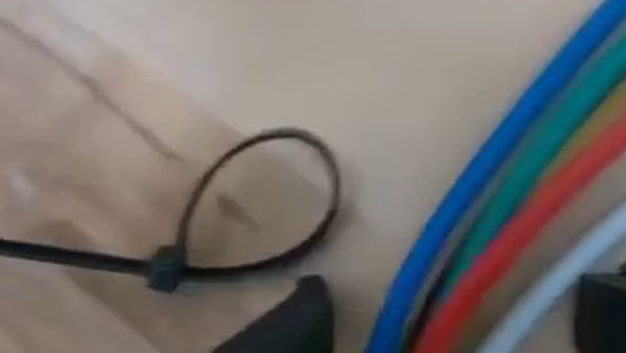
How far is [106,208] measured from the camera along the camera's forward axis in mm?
119

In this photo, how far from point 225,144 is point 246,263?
2.2cm

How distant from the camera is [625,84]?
0.311ft

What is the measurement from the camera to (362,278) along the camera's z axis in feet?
0.352

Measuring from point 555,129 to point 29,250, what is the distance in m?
0.100

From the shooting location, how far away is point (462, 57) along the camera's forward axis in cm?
10.6

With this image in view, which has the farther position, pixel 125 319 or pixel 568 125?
pixel 125 319

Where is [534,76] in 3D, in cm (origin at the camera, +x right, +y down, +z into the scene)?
(3.8, -1.7, 10.2)

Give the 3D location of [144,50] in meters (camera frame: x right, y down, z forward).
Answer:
(-0.030, -0.023, 0.118)

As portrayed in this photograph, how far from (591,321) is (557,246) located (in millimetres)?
14

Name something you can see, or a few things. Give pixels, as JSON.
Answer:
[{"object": "black zip tie", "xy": [236, 216]}]

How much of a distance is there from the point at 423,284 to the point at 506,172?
0.078ft

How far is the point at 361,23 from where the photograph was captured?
4.21 inches

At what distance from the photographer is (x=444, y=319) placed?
0.100 meters

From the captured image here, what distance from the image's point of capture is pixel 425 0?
0.105m

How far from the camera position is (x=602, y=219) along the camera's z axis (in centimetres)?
9.4
